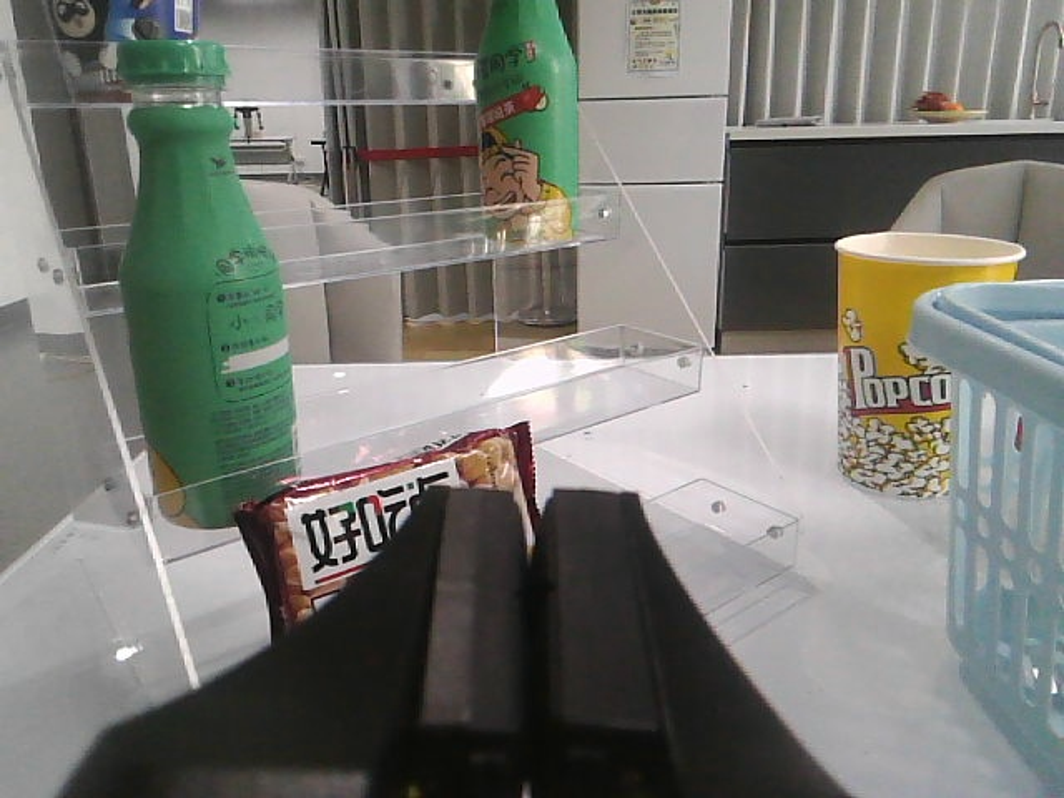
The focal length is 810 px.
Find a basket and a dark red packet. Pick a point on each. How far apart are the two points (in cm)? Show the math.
Basket: pixel (1006, 499), depth ≈ 34.7 cm
Dark red packet: pixel (374, 516), depth ≈ 35.0 cm
Gap in the image plane ≈ 26.8 cm
Depth gap = 35.0 − 34.7 = 0.3 cm
Total distance = √(gap in the image plane² + depth gap²) = √(26.8² + 0.3²) = 26.8 cm
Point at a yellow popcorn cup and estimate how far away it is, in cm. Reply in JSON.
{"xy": [915, 374], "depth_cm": 55.8}
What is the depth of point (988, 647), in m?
0.377
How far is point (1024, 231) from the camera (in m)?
1.693
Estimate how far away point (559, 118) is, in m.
0.511
